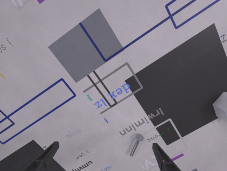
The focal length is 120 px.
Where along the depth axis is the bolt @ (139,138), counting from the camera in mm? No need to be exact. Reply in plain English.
Its depth is about 151 mm.
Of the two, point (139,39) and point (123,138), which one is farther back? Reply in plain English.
My answer is point (123,138).
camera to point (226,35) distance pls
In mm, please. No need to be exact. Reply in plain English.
The camera is 129 mm from point (226,35).
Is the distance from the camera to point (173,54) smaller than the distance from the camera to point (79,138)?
Yep.
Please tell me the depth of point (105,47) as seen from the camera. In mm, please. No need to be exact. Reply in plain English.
The depth is 128 mm.
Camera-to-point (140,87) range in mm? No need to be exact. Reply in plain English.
The depth is 142 mm.
